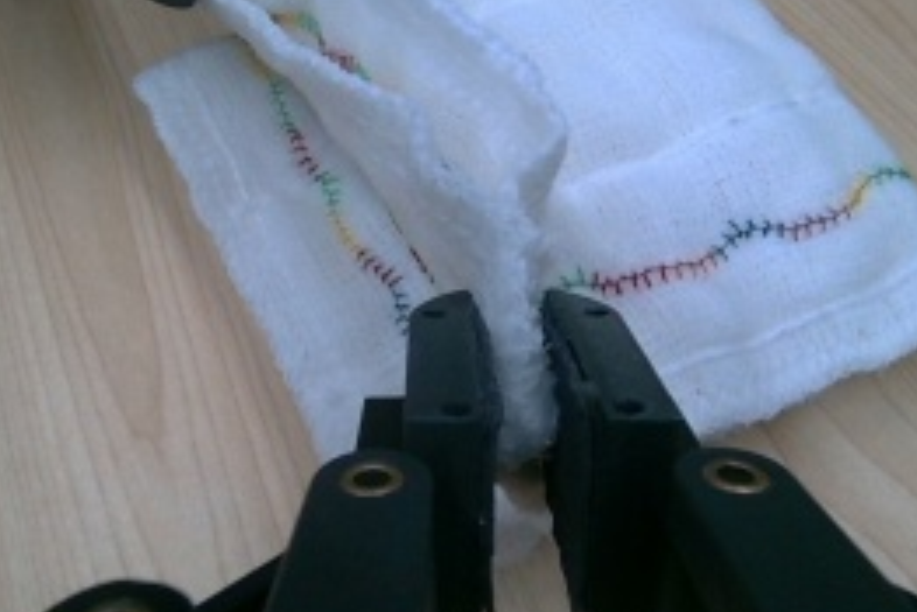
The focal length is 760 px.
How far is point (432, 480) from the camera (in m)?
0.073
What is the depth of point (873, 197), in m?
0.141
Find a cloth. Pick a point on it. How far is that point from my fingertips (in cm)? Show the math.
Where the fingertips would meet: pixel (506, 358), depth: about 11.2 cm
Cloth: pixel (512, 110), depth: about 10.9 cm
Forward = object depth - fingertip depth = 10.9 - 11.2 = -0.3 cm
Right of the fingertips: about 0.1 cm
Down from the fingertips: about -3.6 cm
Straight-line distance = sqrt(forward^2 + right^2 + down^2) = sqrt((-0.3)^2 + 0.1^2 + (-3.6)^2) = 3.6 cm
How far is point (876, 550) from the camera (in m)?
0.137
